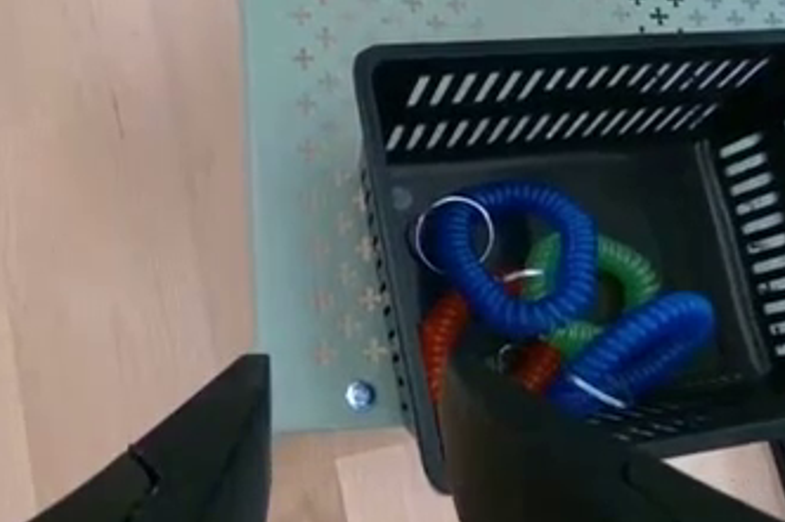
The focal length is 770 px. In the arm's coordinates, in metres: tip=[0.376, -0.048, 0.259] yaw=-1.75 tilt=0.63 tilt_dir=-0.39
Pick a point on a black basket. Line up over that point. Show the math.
Black basket: pixel (769, 286)
Going straight down, the gripper lands at: (228, 439)
Offset right in the picture ≈ 0.161 m
Offset up in the picture ≈ 0.044 m
Picture right, in the arm's axes = (cos(yaw), sin(yaw)) = (cos(-1.75), sin(-1.75)) = (-0.178, -0.984)
Picture up, in the arm's axes = (-sin(yaw), cos(yaw)) = (0.984, -0.178)
Move = offset right * picture right + offset up * picture up = 0.161 * (-0.178, -0.984) + 0.044 * (0.984, -0.178) = (0.015, -0.166) m
Goal = tip + move = (0.376, -0.048) + (0.015, -0.166) = (0.391, -0.214) m
Length of the move = sqrt(0.015^2 + (-0.166)^2) = 0.167 m
Lined up before moving (within 0.02 m)? 0.167 >= 0.02, so no
